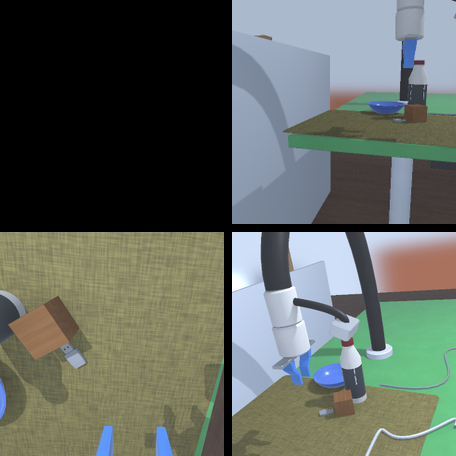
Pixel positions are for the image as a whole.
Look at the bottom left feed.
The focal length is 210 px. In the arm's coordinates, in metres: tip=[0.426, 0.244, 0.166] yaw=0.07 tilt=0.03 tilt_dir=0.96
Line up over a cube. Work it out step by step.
Cube: pixel (45, 327)
Going straight down, the gripper lands at: (133, 346)
Offset right in the picture ~ -0.087 m
Offset up in the picture ~ 0.039 m
Picture right, in the arm's axes = (cos(yaw), sin(yaw)) = (cos(0.07), sin(0.07)) = (0.998, 0.070)
Picture up, in the arm's axes = (-sin(yaw), cos(yaw)) = (-0.070, 0.998)
Move = offset right * picture right + offset up * picture up = -0.087 * (0.998, 0.070) + 0.039 * (-0.070, 0.998) = (-0.090, 0.033) m
Target = tip + move = (0.426, 0.244) + (-0.090, 0.033) = (0.336, 0.277) m
Distance to move = sqrt((-0.090)**2 + 0.033**2) = 0.096 m
Lined up before the move (within 0.02 m)? 0.096 >= 0.02, so no
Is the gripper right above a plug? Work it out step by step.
Plug: pixel (73, 355)
Going straight down, the gripper lands at: (133, 346)
Offset right in the picture ~ -0.074 m
Offset up in the picture ~ -0.010 m
Picture right, in the arm's axes = (cos(yaw), sin(yaw)) = (cos(0.07), sin(0.07)) = (0.998, 0.070)
Picture up, in the arm's axes = (-sin(yaw), cos(yaw)) = (-0.070, 0.998)
Move = offset right * picture right + offset up * picture up = -0.074 * (0.998, 0.070) + (-0.010) * (-0.070, 0.998) = (-0.073, -0.015) m
Target = tip + move = (0.426, 0.244) + (-0.073, -0.015) = (0.353, 0.229) m
Distance to move = sqrt((-0.073)**2 + (-0.015)**2) = 0.075 m
Lined up (within 0.02 m)? 0.075 >= 0.02, so no
